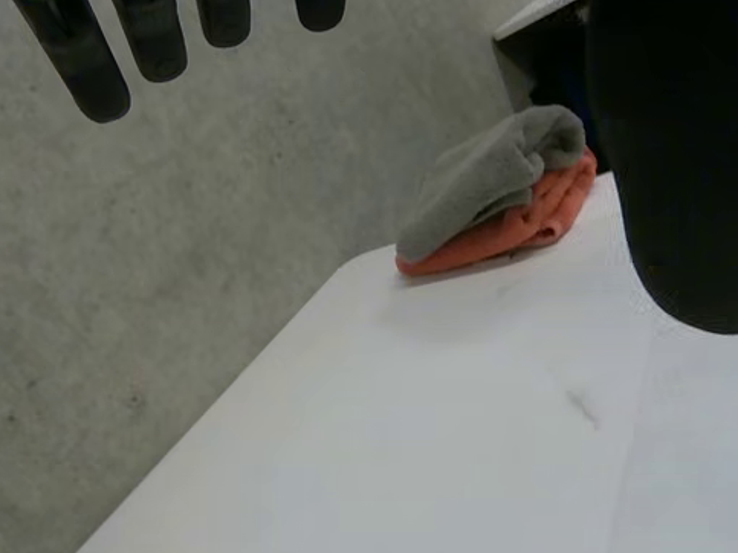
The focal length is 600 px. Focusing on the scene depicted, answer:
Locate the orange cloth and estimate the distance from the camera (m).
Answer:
(520, 229), 0.624 m

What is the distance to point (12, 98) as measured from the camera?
658 millimetres

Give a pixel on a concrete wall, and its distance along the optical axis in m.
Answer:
(77, 303), 0.672 m

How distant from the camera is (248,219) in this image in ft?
2.916

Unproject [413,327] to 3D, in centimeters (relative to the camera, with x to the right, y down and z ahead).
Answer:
(4.7, 5.5, 65.5)

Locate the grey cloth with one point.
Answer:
[497,179]

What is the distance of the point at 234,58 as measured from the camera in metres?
0.931

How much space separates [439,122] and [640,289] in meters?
0.945

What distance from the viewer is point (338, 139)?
108.5 centimetres

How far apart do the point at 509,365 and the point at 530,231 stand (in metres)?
0.180

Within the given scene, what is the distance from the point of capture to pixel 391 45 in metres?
1.284

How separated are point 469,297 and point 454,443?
0.737 feet

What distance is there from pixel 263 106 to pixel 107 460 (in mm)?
580

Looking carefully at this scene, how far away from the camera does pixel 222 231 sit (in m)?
0.848

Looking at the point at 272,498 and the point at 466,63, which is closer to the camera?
the point at 272,498

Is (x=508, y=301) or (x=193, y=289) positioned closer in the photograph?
(x=508, y=301)

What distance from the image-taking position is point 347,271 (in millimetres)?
969

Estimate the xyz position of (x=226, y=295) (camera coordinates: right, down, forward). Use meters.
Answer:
(-0.199, 0.026, 0.833)

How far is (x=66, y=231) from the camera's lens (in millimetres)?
678

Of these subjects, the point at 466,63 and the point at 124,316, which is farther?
the point at 466,63
